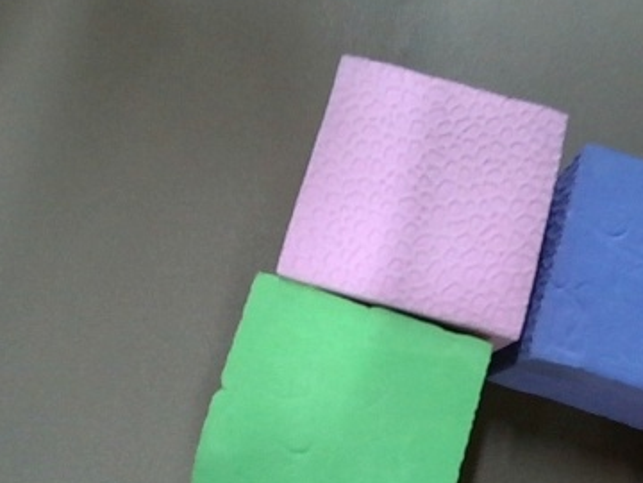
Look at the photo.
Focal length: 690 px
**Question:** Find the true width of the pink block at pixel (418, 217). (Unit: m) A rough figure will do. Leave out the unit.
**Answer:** 0.06

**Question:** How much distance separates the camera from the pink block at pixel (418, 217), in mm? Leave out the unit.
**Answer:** 167

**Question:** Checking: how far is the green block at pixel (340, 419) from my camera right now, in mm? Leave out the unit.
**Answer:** 158

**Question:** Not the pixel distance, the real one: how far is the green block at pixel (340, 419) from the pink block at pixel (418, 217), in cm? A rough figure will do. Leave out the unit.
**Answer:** 5

